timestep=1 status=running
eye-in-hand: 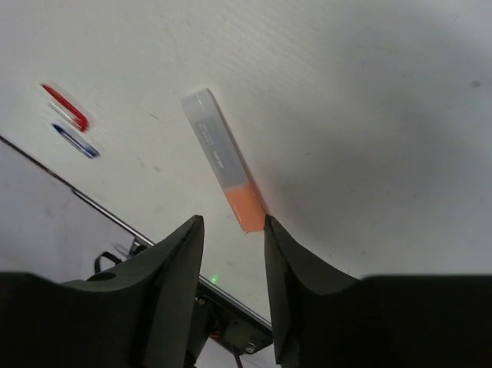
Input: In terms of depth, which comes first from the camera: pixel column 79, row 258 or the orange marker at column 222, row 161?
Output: the orange marker at column 222, row 161
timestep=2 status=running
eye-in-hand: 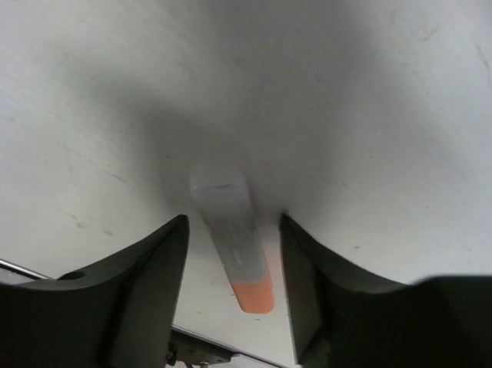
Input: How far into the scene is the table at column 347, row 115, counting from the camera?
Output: approximately 4.0 inches
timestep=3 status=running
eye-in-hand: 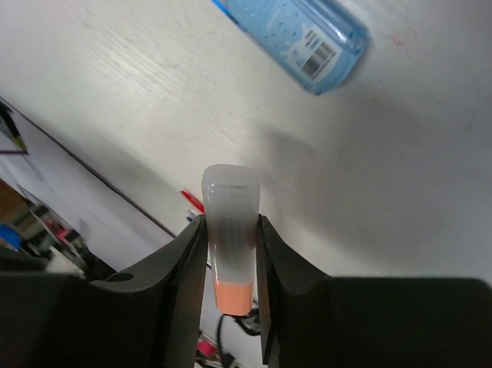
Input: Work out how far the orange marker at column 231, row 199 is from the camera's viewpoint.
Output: approximately 5.1 inches
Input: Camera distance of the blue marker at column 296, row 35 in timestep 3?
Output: approximately 3.9 inches
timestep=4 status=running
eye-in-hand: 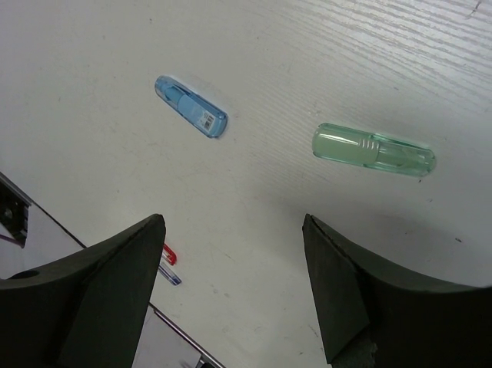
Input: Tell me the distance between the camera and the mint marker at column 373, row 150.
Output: approximately 8.6 inches
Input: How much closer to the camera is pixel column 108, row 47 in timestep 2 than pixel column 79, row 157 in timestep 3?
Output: 10.2 inches
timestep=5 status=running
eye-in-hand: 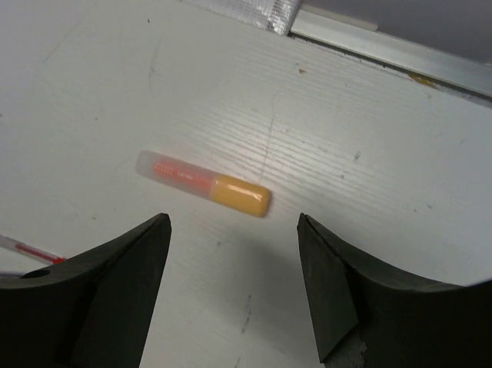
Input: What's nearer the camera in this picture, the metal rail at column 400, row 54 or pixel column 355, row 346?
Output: pixel column 355, row 346
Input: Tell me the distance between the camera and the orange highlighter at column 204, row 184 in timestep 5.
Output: approximately 9.6 inches
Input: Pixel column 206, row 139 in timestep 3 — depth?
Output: approximately 7.4 inches
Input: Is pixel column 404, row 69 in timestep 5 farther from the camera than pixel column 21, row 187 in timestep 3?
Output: nope
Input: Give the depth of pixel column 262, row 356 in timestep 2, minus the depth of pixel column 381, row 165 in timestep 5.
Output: 4.8 inches
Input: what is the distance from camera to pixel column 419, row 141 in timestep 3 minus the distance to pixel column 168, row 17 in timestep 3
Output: approximately -1.0 inches
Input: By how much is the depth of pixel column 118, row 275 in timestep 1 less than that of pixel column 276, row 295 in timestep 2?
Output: 5.6 inches
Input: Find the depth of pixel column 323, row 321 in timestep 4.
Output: approximately 4.5 inches
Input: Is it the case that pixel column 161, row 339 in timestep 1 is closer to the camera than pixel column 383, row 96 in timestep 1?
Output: yep
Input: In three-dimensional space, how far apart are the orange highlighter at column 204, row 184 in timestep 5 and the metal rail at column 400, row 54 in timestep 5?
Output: approximately 7.3 inches
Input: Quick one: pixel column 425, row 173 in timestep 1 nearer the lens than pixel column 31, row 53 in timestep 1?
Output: yep
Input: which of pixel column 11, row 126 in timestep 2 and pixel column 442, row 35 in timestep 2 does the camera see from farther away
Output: pixel column 11, row 126 in timestep 2
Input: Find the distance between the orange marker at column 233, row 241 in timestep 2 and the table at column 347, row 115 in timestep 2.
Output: approximately 3.1 inches
